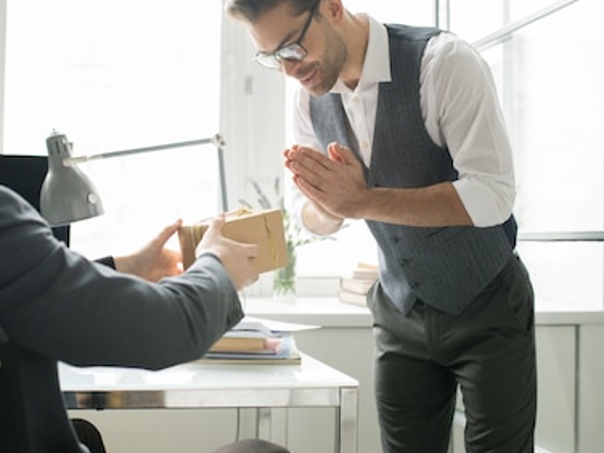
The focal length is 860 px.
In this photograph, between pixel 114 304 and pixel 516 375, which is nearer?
pixel 114 304

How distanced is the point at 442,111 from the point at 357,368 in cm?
114

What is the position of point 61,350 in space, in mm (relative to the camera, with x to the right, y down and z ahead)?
(-274, 142, 972)

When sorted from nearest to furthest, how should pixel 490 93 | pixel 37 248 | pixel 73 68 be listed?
pixel 37 248, pixel 490 93, pixel 73 68

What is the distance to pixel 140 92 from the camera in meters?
2.92

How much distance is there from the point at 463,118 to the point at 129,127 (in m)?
1.46

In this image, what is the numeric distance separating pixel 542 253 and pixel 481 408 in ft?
2.20

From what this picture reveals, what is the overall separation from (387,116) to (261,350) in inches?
22.3

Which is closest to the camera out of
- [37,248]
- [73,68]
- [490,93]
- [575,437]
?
[37,248]

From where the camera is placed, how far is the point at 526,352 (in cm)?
186

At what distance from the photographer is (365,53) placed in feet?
6.17

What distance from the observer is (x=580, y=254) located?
2.18 meters

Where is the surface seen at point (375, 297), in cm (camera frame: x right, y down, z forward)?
(17, 17, 206)

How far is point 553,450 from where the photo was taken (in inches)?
90.4

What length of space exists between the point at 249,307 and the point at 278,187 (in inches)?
18.4

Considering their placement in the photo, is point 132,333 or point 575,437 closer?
point 132,333

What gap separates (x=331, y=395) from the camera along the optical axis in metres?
1.57

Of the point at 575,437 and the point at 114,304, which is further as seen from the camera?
the point at 575,437

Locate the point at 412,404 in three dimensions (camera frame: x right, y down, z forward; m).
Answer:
(0.24, 0.40, 1.96)

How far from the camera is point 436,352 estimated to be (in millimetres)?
1889

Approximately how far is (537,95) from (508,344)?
84cm

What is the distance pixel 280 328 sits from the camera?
1.93 metres

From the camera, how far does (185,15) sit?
296cm
